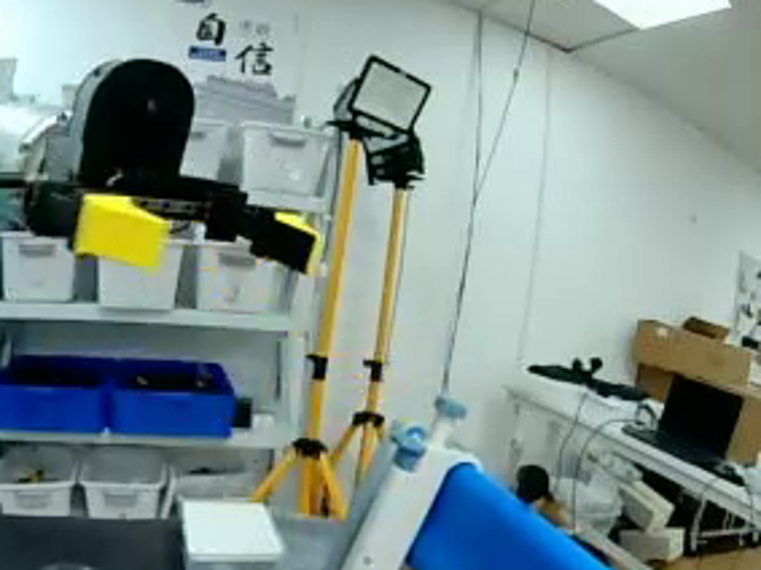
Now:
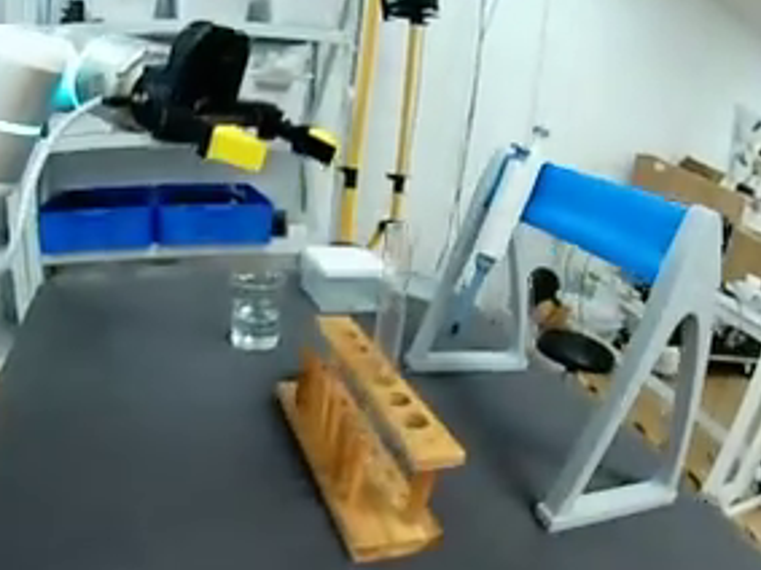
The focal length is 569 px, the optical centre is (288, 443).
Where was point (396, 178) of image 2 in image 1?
[374, 365]
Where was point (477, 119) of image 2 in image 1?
[467, 296]
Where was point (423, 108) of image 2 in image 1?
[410, 284]
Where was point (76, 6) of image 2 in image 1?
hidden
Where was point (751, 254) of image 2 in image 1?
[759, 417]
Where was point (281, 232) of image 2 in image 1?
[244, 423]
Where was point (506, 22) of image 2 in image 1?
[502, 184]
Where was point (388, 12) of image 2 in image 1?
[373, 175]
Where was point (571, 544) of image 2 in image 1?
out of view
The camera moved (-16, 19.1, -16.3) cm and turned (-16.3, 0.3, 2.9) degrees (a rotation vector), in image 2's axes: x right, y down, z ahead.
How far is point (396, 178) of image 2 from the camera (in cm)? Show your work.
Same point in image 1: (374, 365)
Lens distortion: too large to triangulate
Depth by eye: about 207.7 cm
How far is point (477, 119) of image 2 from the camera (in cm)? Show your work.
Same point in image 1: (467, 296)
Lens distortion: too large to triangulate
Depth by eye: about 243.4 cm
